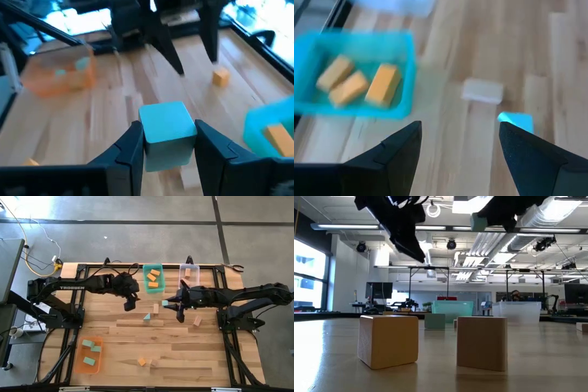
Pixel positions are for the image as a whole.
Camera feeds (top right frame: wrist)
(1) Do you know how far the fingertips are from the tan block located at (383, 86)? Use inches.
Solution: 7.8 in
